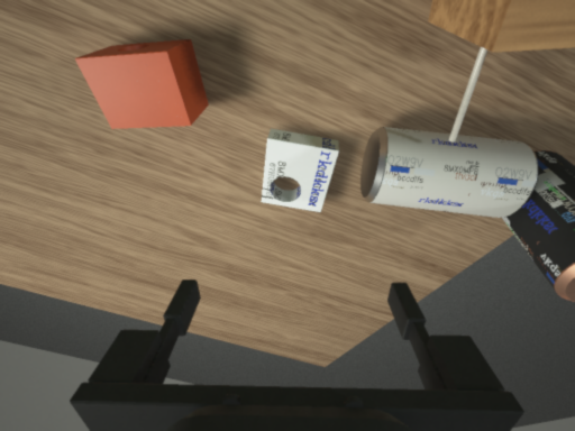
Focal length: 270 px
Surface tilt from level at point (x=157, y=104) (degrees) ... 0
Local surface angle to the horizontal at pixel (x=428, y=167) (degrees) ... 35
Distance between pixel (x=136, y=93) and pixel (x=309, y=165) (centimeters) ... 15.3
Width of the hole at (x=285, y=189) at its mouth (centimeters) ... 3.3
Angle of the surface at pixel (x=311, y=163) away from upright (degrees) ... 90
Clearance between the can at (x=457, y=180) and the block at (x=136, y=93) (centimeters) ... 15.2
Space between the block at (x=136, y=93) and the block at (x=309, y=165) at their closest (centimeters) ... 6.1
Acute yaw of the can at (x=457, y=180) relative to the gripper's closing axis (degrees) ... 5
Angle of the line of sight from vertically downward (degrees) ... 42
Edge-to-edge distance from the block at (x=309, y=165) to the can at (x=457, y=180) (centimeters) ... 2.7
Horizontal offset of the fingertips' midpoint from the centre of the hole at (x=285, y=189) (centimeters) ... 5.7
